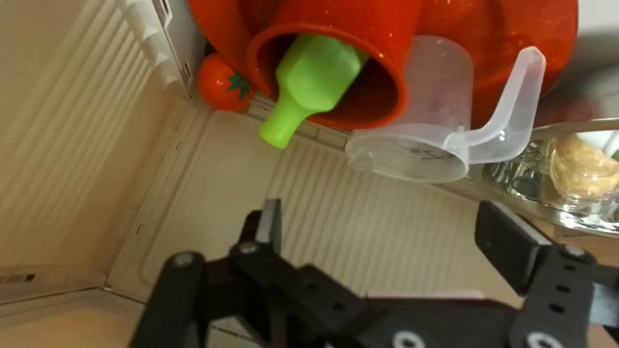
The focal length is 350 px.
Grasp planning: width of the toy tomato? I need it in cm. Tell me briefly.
The breadth of the toy tomato is about 5.9 cm.
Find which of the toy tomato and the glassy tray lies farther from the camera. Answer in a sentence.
Between the toy tomato and the glassy tray, the one lying at greater depth is the toy tomato.
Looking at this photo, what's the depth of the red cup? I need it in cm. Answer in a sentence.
In this image, the depth of the red cup is roughly 15.4 cm.
